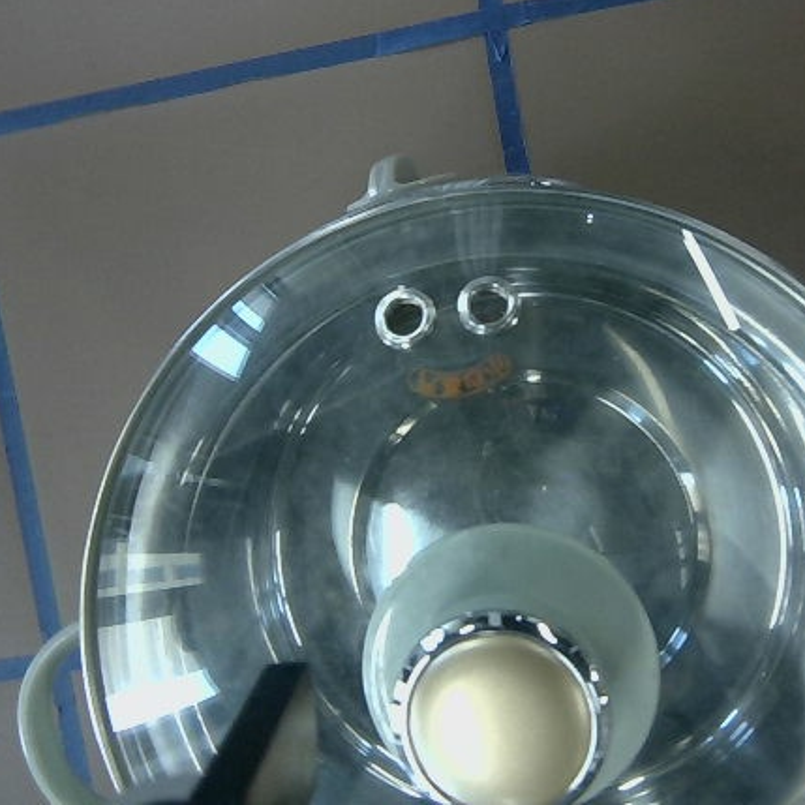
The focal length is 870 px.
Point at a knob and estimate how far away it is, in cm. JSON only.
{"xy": [503, 713], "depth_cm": 17.2}
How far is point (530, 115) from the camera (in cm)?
36.2
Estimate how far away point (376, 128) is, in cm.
36.7
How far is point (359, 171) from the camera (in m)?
0.368
